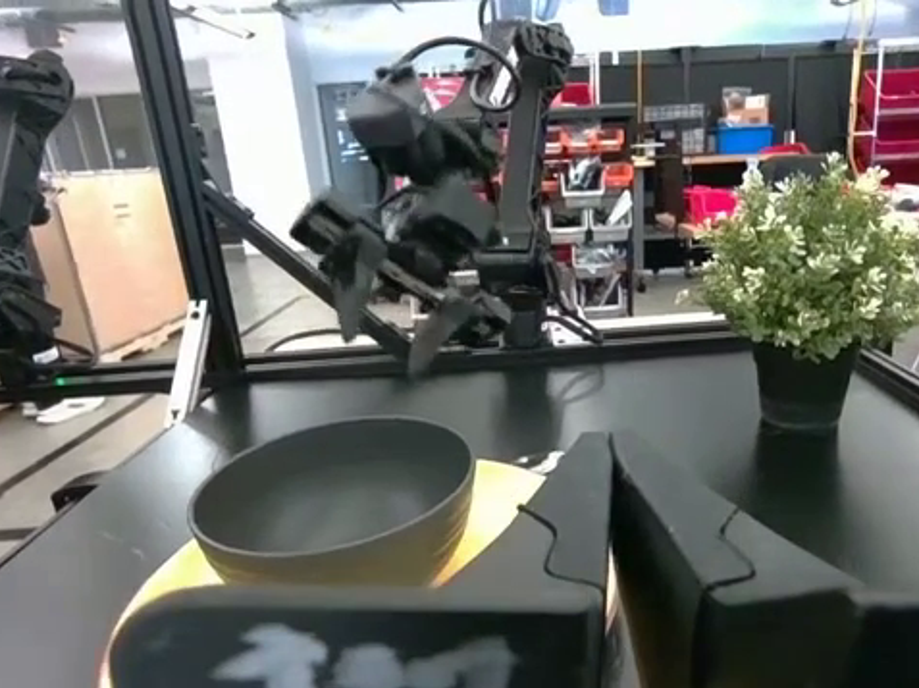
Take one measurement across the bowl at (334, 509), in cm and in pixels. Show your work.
Actual size ≈ 14.5 cm
Edges: (191, 502), (471, 502)
Size in the image = 471 − 191 = 280 px
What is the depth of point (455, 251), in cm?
50.2
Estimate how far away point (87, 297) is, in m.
3.251
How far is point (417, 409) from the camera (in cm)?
62.0
